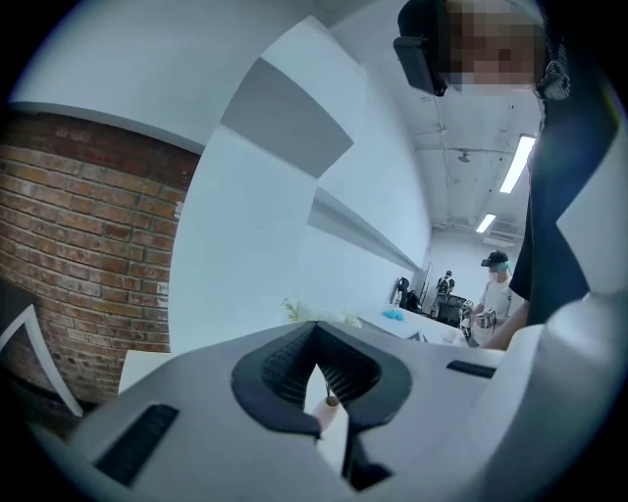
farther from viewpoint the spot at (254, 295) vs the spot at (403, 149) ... the spot at (403, 149)
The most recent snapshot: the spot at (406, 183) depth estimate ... 4.5 feet
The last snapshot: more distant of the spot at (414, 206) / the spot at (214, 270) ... the spot at (414, 206)
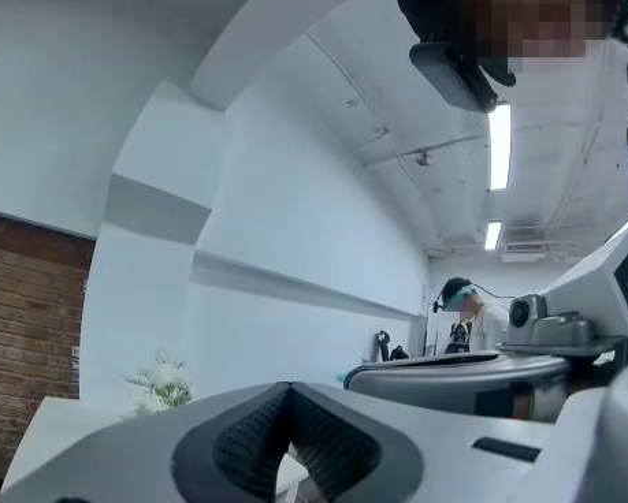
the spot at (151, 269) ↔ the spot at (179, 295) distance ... 0.5 feet
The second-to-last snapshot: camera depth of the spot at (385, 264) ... 5.0 feet
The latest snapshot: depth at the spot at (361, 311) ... 6.8 feet
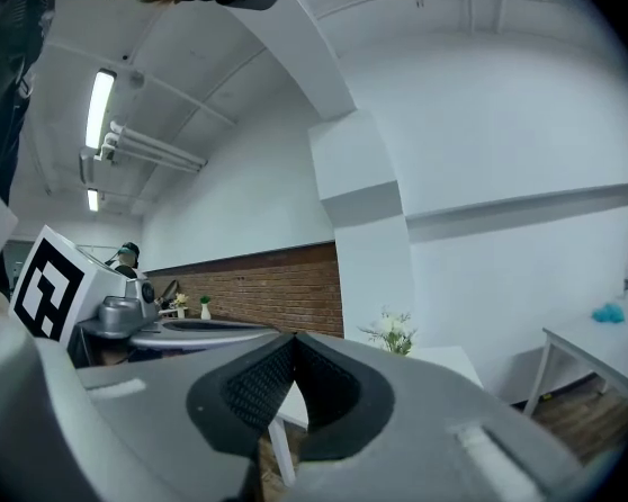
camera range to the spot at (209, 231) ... 5.2 feet
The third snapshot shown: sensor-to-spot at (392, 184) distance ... 2.5 feet
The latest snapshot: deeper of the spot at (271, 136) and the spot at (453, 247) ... the spot at (271, 136)
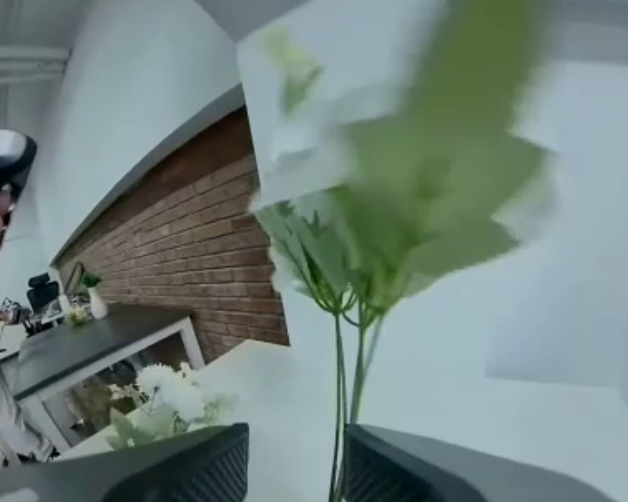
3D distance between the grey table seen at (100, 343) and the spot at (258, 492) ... 3.3 feet
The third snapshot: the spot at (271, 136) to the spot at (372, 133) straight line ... 3.0 feet
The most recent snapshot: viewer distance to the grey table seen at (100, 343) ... 2.6 feet
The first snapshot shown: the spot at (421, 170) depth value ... 6.1 feet
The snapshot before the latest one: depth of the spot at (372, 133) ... 2.4 feet
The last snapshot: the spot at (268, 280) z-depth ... 2.5 feet
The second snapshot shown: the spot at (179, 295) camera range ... 2.3 feet
